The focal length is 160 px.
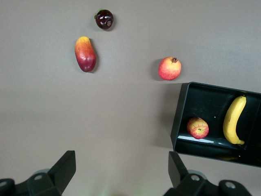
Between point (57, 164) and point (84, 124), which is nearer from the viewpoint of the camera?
point (57, 164)

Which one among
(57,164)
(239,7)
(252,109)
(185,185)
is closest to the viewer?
(185,185)

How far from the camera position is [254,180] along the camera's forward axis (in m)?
0.65

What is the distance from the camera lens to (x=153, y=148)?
0.64 meters

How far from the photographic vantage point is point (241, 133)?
61.4 centimetres

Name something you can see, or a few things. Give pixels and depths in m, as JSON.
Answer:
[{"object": "box", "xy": [179, 118], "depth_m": 0.520}]

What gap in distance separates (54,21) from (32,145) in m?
0.50

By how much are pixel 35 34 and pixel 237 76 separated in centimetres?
76.1

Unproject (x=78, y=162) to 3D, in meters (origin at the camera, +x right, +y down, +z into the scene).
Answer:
(-0.225, 0.265, 0.663)

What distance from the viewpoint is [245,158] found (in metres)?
0.56

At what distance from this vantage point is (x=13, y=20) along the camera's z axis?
0.57 metres

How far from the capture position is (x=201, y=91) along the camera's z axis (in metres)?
0.59

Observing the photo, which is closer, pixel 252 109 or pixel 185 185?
pixel 185 185

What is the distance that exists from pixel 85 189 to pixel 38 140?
29.3 centimetres

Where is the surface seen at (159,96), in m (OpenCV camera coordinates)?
(0.104, -0.014, 0.601)

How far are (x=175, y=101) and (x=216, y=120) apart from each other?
178 millimetres

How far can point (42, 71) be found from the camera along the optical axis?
60.3 cm

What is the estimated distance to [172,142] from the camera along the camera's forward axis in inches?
22.58
